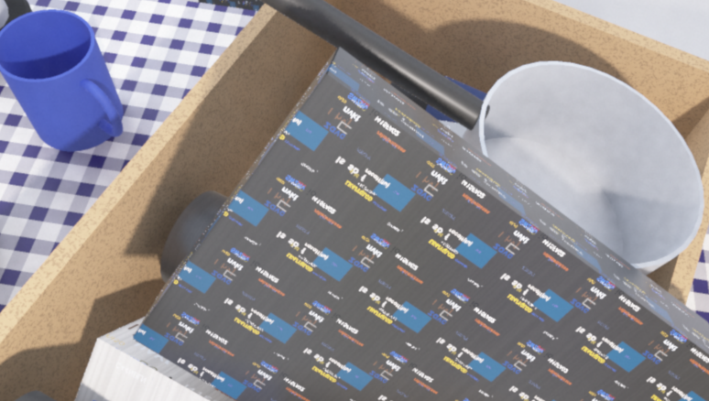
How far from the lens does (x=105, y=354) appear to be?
453 mm

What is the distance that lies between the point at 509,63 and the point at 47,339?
48.2 cm

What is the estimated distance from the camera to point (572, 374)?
0.383 meters

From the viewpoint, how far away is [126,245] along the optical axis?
0.528 meters

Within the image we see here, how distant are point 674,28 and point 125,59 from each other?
161.1 centimetres

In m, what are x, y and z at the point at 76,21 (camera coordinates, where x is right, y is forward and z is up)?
(-0.269, 0.663, 0.173)

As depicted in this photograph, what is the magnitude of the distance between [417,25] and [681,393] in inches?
17.59

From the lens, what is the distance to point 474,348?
38.0cm

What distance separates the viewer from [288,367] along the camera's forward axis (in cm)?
39.7

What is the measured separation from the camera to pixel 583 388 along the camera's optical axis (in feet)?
1.268

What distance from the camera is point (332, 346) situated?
38.8 centimetres

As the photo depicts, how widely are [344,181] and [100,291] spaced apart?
0.892 feet

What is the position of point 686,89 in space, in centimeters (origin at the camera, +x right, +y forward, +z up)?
(29.6, 60.3, 9.9)

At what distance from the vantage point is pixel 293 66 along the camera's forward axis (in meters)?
0.682

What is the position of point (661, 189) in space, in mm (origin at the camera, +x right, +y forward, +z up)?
(235, 518, 9)

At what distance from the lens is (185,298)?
0.382 meters

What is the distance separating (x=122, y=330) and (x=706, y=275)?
54.7 centimetres

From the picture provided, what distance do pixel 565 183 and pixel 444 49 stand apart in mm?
215
